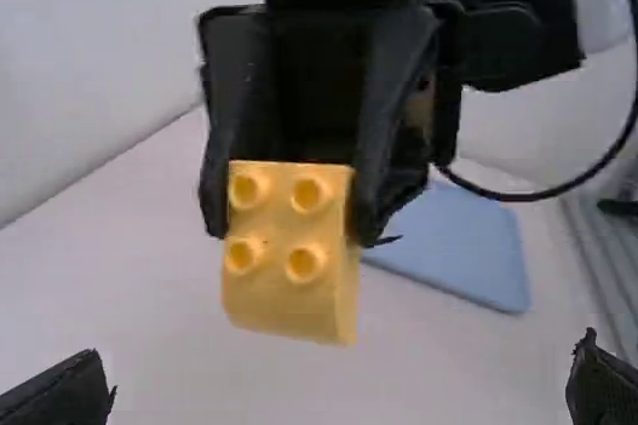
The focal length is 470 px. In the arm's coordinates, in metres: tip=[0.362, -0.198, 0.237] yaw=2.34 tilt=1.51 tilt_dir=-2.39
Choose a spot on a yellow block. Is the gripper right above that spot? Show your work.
Yellow block: at (289, 250)
Spot straight below the gripper: below the picture
Gap right in the picture ≈ -0.013 m
Gap up in the picture ≈ 0.028 m
Picture right, in the arm's axes = (cos(yaw), sin(yaw)) = (cos(2.34), sin(2.34)) = (-0.696, 0.718)
Picture up, in the arm's axes = (-sin(yaw), cos(yaw)) = (-0.718, -0.696)
Move = gap right · picture right + gap up · picture up = -0.013 · (-0.696, 0.718) + 0.028 · (-0.718, -0.696) = (-0.011, -0.029) m
Target = tip + move = (0.362, -0.198) + (-0.011, -0.029) = (0.351, -0.227) m
Length of the move = √((-0.011)² + (-0.029)²) = 0.031 m
Lined up (within 0.02 m)? 0.031 ≥ 0.02, so no
